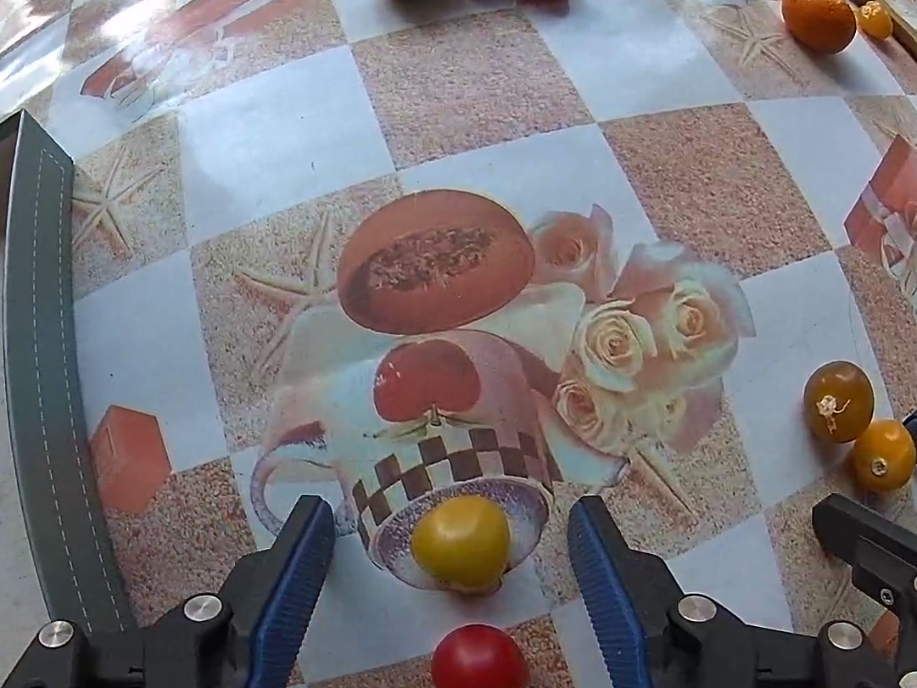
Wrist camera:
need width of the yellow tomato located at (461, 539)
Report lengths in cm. 2.1 centimeters, roughly.
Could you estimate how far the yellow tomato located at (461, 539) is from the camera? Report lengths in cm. It's 10.8 centimeters away.
